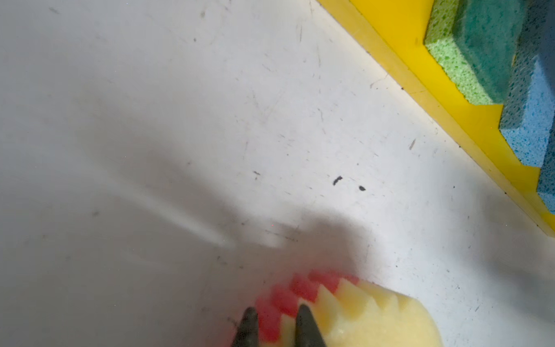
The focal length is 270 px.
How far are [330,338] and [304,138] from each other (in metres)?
0.071

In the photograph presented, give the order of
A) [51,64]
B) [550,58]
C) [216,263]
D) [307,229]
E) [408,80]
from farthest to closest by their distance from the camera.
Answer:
[550,58]
[408,80]
[307,229]
[216,263]
[51,64]

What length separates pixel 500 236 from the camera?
0.281 meters

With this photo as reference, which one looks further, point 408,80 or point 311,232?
point 408,80

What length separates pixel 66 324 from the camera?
0.079 meters

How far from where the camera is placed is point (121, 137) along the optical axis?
0.081 metres

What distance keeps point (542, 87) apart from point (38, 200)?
337mm

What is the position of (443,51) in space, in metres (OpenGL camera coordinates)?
(0.088, 0.061, -0.145)

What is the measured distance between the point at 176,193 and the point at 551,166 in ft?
1.243

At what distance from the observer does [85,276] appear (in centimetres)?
8.0

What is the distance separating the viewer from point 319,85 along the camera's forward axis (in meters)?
0.122

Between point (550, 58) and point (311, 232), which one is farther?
point (550, 58)

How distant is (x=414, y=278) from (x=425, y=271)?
1.4cm

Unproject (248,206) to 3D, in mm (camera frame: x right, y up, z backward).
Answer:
(-12, -12, -109)

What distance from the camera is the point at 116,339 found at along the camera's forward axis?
3.45 inches

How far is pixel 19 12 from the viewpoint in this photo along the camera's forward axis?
0.065 m

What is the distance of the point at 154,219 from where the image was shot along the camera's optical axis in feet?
0.294

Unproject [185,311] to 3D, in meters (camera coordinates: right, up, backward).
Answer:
(-0.033, -0.046, -0.100)

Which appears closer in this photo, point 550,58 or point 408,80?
point 408,80

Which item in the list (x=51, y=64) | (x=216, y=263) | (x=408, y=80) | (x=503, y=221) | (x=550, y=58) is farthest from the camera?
(x=503, y=221)

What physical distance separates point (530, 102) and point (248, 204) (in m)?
0.245

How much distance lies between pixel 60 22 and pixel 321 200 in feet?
0.361

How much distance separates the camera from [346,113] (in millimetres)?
134
